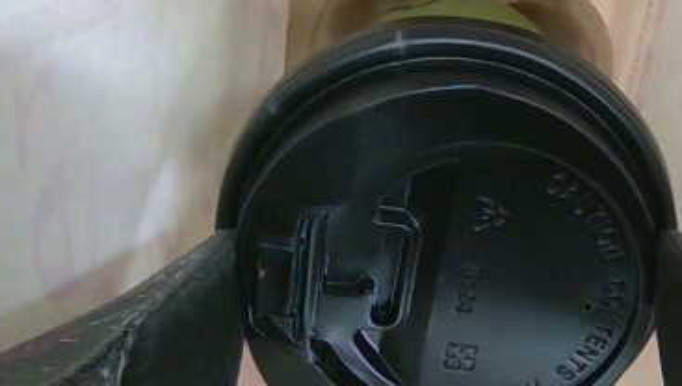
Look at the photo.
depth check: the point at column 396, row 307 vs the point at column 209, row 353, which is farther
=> The point at column 396, row 307
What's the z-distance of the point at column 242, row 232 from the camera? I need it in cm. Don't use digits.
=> Fourteen centimetres
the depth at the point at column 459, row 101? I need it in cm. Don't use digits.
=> Thirteen centimetres
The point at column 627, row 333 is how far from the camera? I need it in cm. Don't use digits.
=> Fourteen centimetres
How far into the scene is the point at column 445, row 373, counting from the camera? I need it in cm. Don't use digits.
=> Fifteen centimetres
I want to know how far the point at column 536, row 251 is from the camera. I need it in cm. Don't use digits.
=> Fourteen centimetres
